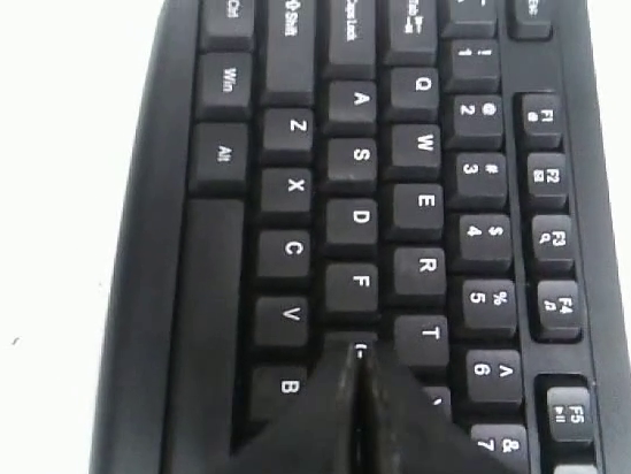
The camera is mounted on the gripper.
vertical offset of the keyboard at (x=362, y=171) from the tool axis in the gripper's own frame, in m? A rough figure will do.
up by 0.04 m
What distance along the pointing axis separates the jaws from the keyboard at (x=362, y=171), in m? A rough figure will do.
0.06 m
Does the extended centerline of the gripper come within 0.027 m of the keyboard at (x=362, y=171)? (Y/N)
N
